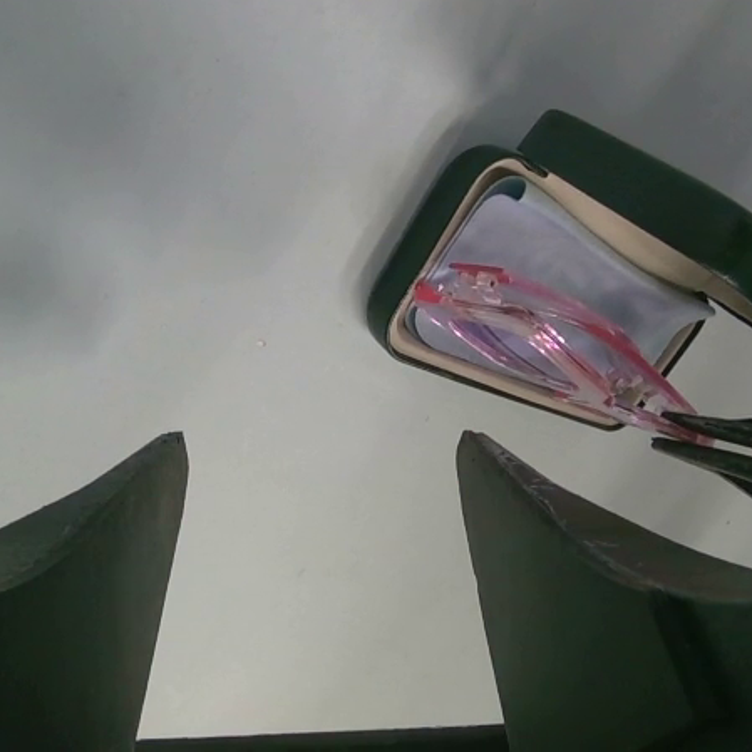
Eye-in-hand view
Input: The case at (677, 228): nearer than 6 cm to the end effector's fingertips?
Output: no
